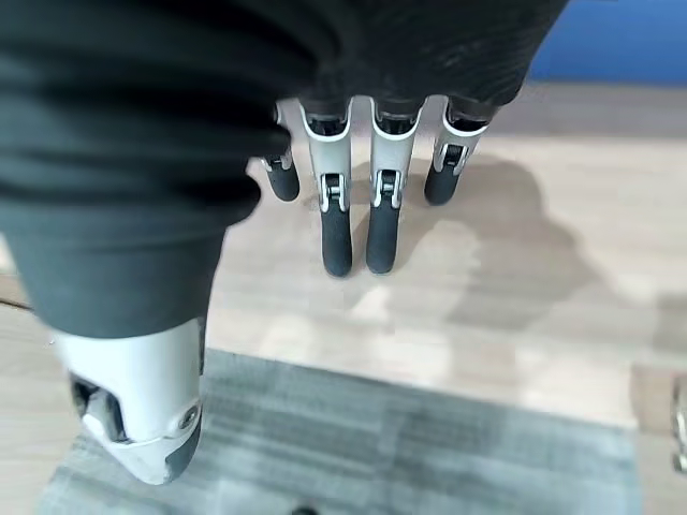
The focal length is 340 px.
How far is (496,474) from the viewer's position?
1.639ft

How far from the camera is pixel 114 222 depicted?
113 mm

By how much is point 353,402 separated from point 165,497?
37.0 cm

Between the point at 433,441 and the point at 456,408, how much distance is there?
6.4cm

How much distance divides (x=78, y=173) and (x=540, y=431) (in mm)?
623

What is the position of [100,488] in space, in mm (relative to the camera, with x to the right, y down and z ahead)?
(-420, 399, 626)

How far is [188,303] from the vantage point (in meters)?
0.166

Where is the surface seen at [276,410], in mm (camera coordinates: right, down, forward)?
(-90, 243, 602)

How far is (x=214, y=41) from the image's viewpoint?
98mm

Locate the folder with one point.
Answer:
(622, 44)

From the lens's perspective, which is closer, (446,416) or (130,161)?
(130,161)

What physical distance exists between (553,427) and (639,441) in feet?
0.367

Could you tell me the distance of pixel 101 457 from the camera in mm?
645

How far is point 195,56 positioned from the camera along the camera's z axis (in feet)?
0.322

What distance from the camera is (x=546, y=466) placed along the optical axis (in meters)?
0.490

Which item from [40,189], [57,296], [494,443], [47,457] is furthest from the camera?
[47,457]

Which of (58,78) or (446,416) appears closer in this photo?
(58,78)

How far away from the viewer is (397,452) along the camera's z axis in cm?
53.8
